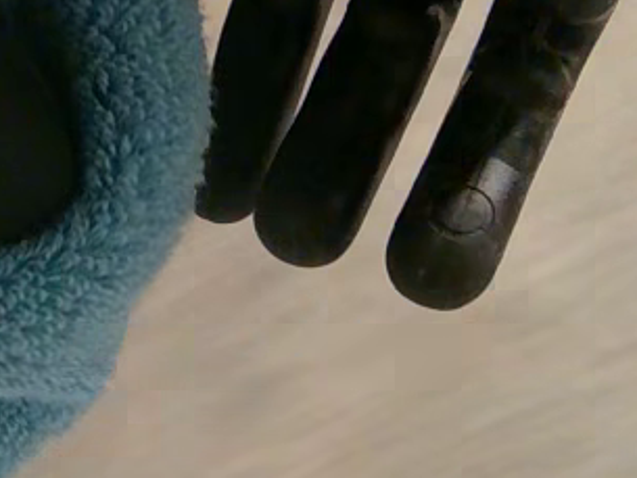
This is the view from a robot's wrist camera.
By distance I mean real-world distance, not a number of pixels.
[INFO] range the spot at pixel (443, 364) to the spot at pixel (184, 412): 7.3 inches
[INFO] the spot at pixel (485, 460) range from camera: 22.7 inches
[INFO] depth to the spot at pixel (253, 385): 23.0 inches
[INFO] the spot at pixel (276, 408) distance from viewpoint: 22.9 inches
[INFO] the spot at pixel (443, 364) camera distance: 23.2 inches
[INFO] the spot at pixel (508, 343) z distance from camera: 23.3 inches
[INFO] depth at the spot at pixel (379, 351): 23.3 inches
